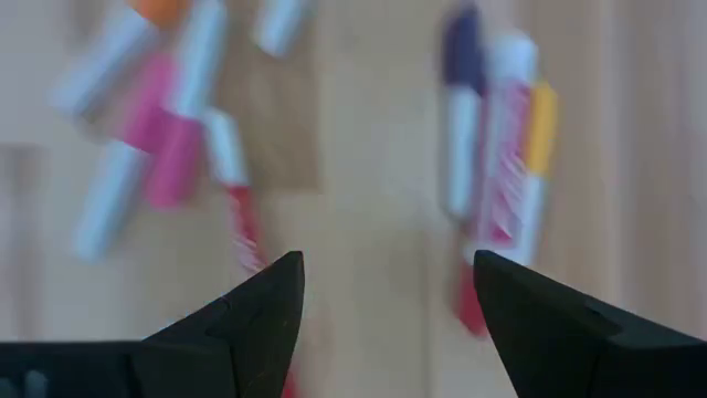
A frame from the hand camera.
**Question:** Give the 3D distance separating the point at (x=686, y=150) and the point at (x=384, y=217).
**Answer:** 139 mm

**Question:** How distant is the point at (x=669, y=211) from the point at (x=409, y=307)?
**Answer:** 125 mm

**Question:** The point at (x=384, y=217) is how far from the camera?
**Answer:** 155 mm

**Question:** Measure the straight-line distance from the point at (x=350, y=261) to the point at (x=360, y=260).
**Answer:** 4 mm

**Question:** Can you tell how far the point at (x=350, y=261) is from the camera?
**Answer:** 155 mm

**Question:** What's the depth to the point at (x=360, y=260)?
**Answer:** 155 mm

